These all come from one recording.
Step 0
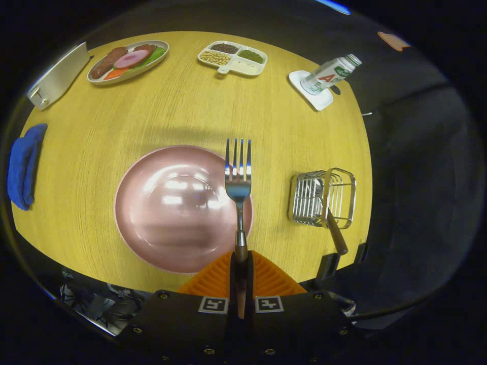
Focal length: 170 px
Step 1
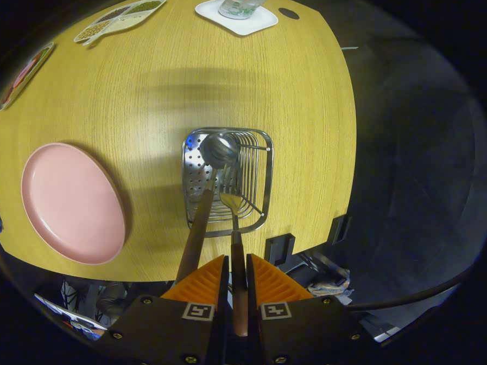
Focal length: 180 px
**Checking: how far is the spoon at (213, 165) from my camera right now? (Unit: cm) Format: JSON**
{"estimate_cm": 23.0}

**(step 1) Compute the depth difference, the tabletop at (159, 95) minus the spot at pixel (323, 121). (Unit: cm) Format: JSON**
{"estimate_cm": -9.8}

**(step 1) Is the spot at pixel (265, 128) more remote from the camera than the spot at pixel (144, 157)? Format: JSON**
{"estimate": true}

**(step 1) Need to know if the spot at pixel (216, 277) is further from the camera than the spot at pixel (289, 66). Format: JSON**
{"estimate": false}

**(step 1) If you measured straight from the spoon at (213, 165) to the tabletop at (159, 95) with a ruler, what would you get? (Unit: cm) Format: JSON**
{"estimate_cm": 13.5}

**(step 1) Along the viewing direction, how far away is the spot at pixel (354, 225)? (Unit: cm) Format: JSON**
{"estimate_cm": 66.0}

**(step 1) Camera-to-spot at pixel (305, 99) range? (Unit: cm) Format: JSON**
{"estimate_cm": 26.5}

